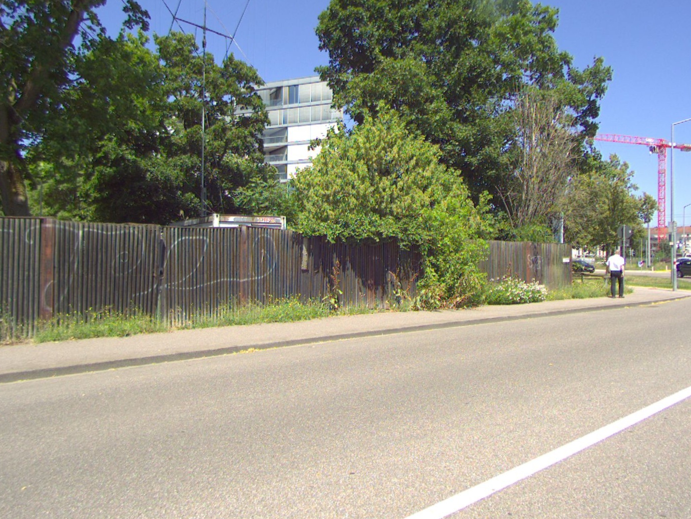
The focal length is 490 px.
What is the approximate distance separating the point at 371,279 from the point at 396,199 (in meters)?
3.46

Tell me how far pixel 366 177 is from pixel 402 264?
158 inches

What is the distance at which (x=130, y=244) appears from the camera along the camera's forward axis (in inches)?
359

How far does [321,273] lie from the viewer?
12.4 metres

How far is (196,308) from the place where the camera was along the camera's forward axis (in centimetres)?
1015

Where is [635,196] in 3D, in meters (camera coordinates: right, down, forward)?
(20.61, -4.39, 37.05)

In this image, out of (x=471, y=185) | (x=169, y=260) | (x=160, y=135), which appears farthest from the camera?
(x=160, y=135)

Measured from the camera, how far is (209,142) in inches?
1062

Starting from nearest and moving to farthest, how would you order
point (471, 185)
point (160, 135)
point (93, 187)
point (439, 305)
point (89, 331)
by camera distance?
point (89, 331)
point (439, 305)
point (471, 185)
point (93, 187)
point (160, 135)

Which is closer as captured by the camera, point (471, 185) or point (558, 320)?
point (558, 320)

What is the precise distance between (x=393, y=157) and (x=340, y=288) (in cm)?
655

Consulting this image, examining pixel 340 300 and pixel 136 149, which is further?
pixel 136 149

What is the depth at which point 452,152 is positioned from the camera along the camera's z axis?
832 inches

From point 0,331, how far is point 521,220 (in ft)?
62.2

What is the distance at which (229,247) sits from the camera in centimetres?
1068

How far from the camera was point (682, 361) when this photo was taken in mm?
7522

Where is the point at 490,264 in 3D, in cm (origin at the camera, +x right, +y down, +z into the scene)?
(498, 17, 1751)

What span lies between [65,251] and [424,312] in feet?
26.3

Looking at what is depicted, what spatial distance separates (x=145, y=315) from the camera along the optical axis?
9.11 metres

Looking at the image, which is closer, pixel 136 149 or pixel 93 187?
pixel 93 187

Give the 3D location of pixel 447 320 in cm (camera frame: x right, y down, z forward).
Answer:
(233, 134, 1161)

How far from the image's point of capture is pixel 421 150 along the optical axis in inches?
711

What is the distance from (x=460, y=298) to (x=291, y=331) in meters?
7.82
